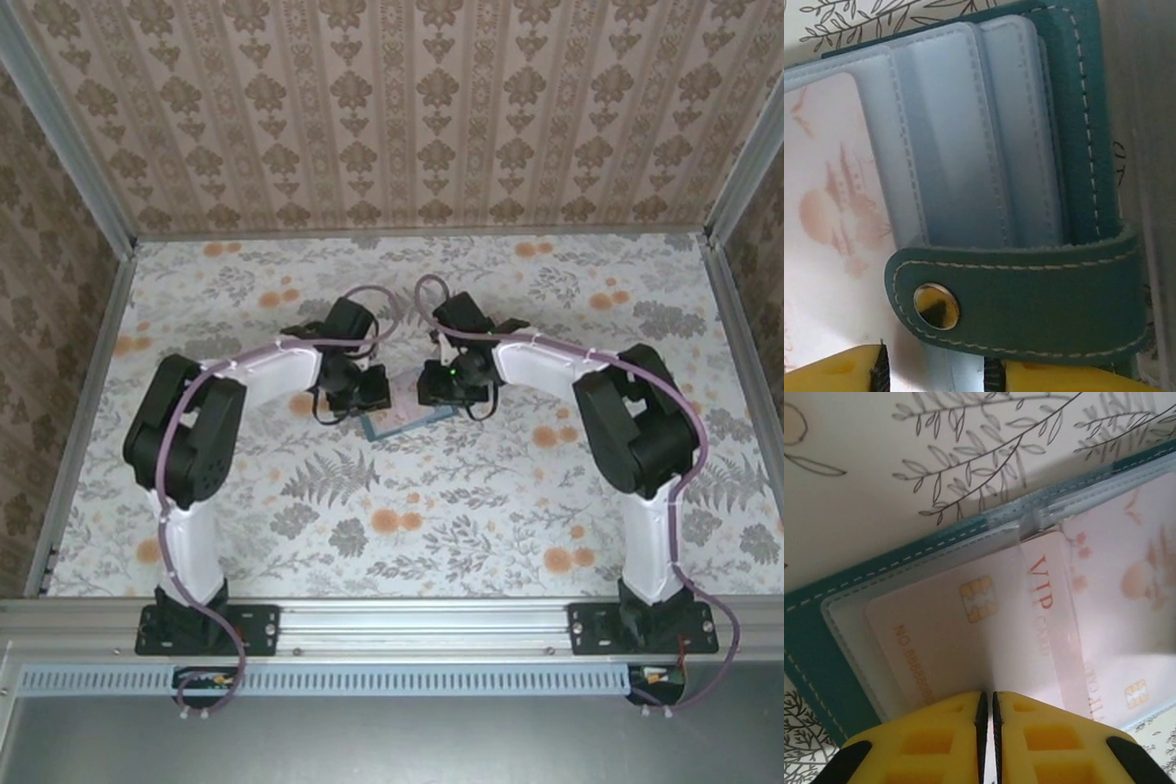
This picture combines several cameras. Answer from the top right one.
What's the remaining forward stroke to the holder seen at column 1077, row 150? Roughly 0.6cm
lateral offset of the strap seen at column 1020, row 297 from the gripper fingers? 1.3cm to the right
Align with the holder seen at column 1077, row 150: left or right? Right
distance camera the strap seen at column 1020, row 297 Roughly 7.4cm
